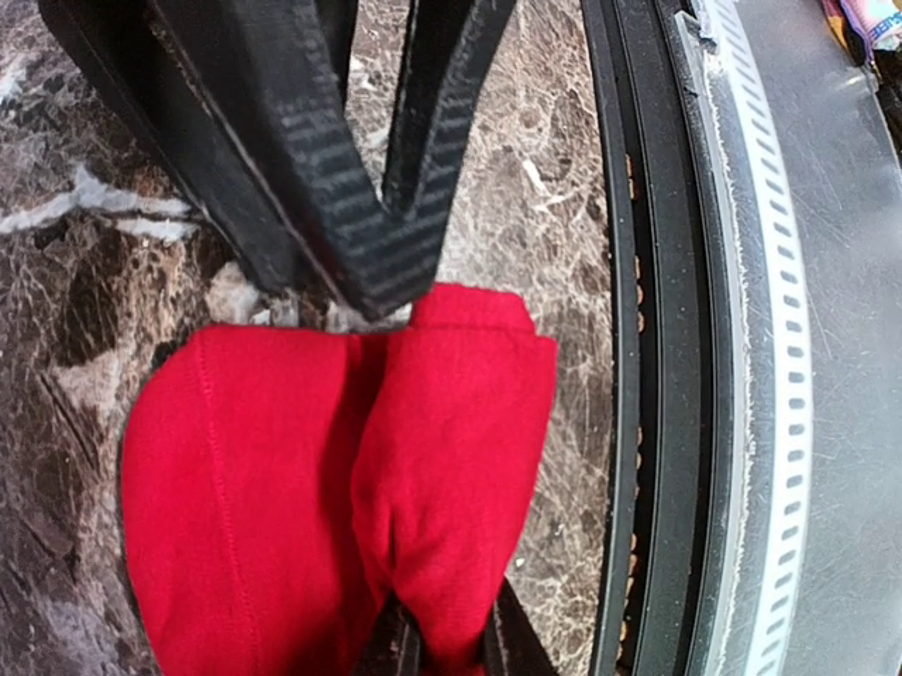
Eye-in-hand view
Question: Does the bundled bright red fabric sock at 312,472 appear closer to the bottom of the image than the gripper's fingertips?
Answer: no

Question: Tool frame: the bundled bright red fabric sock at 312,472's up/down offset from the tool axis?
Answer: up 25 millimeters

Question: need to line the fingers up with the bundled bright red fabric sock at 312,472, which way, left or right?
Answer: left

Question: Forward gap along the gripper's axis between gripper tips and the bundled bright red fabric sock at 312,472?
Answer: 9 millimeters

